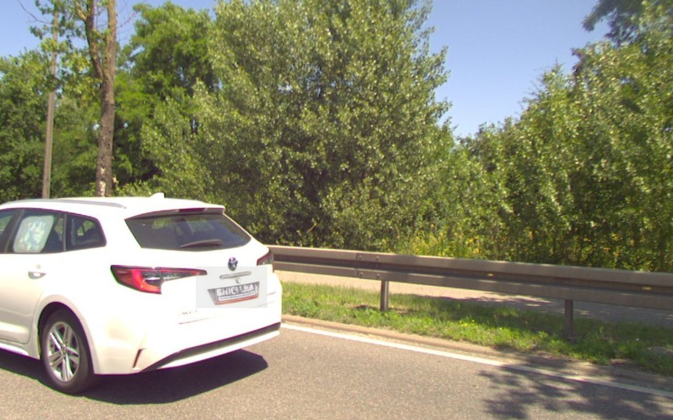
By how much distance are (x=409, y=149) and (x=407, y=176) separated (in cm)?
85

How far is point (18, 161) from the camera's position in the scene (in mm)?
31514

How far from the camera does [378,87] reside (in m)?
13.5

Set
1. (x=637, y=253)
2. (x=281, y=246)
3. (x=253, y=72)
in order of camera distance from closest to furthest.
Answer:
(x=281, y=246)
(x=637, y=253)
(x=253, y=72)

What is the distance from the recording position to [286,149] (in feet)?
45.4

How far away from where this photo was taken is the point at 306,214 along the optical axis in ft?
46.2

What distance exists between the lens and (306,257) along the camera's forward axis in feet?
14.1

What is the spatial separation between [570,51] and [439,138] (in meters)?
4.44

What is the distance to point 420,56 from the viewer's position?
1501 cm

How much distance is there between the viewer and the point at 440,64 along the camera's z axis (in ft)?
48.3

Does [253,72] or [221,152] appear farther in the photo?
[221,152]

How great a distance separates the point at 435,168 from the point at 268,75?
15.5 feet

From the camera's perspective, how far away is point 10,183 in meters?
32.5

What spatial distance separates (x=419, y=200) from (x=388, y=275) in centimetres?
783

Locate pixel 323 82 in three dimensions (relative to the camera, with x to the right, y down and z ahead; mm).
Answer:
(-309, -2840, 14062)

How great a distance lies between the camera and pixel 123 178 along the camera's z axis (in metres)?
25.4

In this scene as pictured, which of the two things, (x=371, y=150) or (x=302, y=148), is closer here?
(x=371, y=150)

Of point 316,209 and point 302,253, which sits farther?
point 316,209

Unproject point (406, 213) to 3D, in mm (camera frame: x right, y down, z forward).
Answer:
(1645, 60, 15358)

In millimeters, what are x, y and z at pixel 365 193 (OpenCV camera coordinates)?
(655, -395, 14876)

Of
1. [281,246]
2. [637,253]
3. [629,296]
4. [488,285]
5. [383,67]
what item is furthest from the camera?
[383,67]

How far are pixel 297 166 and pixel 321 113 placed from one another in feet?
6.05

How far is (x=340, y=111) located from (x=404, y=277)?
737 cm
